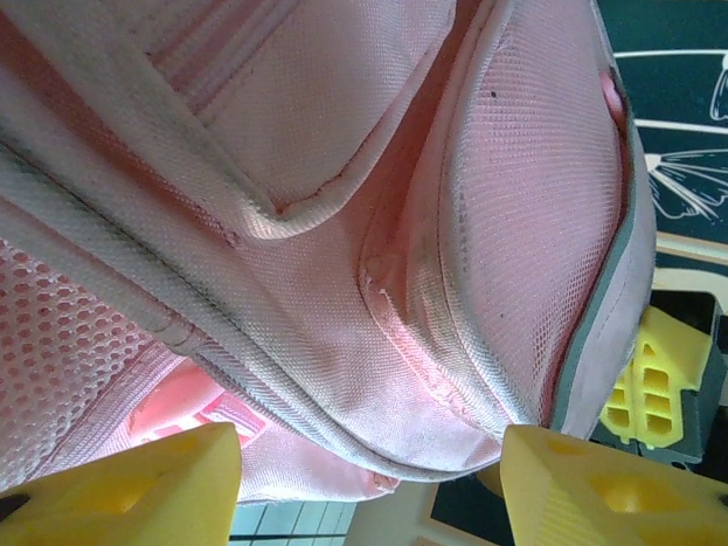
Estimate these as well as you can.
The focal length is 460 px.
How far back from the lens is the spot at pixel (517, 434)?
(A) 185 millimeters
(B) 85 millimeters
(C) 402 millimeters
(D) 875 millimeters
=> (B)
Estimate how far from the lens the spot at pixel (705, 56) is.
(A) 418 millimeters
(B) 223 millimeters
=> (A)
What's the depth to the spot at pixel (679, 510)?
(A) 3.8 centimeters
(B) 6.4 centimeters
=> (B)
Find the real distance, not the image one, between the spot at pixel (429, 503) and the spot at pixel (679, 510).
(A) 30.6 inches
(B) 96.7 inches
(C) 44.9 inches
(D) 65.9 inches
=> (A)
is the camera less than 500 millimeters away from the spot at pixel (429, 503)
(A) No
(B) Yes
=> (A)
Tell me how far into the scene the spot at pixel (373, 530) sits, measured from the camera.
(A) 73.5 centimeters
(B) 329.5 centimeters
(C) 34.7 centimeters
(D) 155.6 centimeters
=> (A)
